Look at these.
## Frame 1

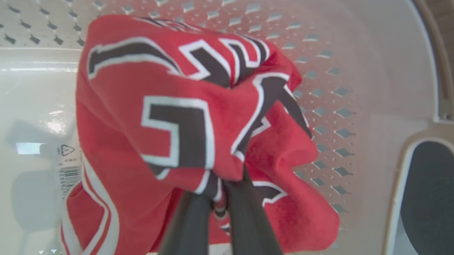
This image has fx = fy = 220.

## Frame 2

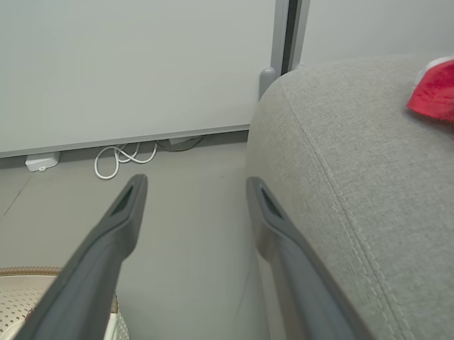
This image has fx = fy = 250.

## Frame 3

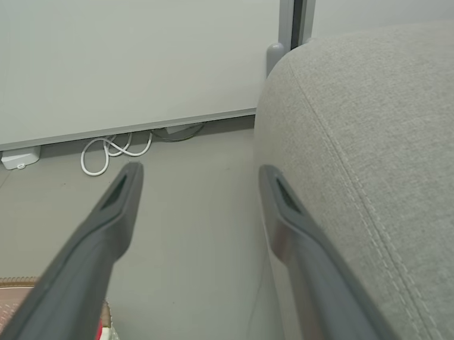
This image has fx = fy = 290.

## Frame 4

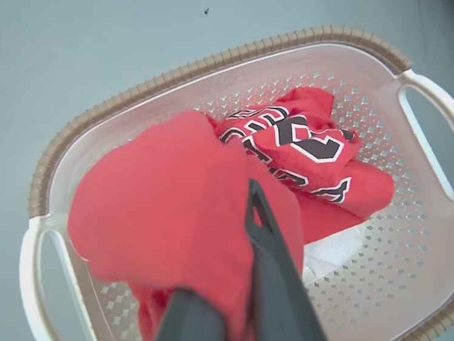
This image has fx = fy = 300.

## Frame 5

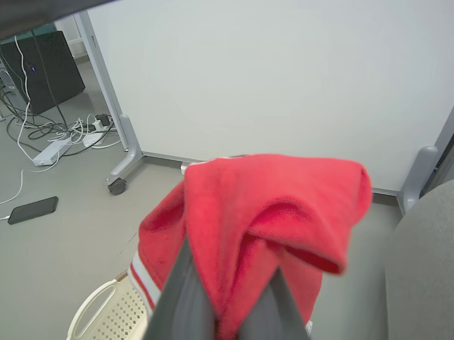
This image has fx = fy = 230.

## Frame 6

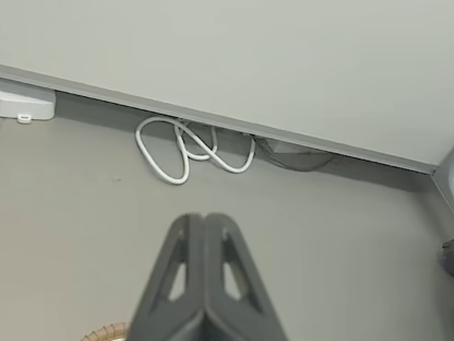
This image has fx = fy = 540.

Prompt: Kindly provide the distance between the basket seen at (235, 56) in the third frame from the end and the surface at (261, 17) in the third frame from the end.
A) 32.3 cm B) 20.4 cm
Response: B) 20.4 cm

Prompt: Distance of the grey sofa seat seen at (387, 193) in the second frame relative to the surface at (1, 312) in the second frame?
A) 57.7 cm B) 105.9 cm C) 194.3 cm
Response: A) 57.7 cm

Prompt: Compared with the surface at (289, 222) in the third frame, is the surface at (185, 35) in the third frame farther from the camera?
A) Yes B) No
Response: A) Yes

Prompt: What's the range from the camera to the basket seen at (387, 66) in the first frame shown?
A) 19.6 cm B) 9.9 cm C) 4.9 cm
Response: B) 9.9 cm

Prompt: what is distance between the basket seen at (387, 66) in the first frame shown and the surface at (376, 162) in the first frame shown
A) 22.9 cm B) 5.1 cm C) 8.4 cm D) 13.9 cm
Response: B) 5.1 cm

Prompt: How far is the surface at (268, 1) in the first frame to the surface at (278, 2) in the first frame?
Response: 0.4 cm

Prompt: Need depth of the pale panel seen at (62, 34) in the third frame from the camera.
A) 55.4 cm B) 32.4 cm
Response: A) 55.4 cm

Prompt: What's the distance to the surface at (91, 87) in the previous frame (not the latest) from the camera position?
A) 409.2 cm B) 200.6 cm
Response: B) 200.6 cm

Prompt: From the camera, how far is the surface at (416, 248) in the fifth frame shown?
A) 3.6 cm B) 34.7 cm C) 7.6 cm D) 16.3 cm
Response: B) 34.7 cm

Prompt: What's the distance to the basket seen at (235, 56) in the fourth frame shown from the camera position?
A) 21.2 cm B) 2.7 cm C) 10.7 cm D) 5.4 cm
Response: A) 21.2 cm

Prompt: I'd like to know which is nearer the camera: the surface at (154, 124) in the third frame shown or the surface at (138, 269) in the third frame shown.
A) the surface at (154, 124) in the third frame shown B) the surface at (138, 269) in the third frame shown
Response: B) the surface at (138, 269) in the third frame shown

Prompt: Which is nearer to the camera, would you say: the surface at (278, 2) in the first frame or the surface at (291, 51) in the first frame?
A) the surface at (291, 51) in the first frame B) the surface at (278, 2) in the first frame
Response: B) the surface at (278, 2) in the first frame

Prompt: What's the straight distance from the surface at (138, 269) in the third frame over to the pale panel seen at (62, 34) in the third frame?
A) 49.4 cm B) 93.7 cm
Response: A) 49.4 cm

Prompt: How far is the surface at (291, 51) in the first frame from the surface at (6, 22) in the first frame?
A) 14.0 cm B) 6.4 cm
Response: A) 14.0 cm

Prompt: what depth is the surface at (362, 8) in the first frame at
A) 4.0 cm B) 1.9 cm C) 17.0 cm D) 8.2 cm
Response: D) 8.2 cm

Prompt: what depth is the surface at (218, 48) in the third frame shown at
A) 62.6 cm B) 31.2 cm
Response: A) 62.6 cm

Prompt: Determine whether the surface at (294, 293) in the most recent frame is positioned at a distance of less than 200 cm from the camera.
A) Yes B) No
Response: A) Yes

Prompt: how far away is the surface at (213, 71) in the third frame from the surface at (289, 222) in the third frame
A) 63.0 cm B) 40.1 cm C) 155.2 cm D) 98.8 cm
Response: A) 63.0 cm

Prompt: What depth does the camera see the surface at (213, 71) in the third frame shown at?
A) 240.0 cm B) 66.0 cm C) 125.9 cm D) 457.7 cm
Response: B) 66.0 cm

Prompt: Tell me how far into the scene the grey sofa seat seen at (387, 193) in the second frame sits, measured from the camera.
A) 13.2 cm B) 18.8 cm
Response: B) 18.8 cm

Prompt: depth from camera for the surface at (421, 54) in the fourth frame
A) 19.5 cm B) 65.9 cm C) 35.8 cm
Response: C) 35.8 cm

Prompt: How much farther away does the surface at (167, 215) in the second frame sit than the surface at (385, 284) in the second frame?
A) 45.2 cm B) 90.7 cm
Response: A) 45.2 cm

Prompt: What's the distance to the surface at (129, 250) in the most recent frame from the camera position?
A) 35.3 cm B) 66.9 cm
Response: B) 66.9 cm

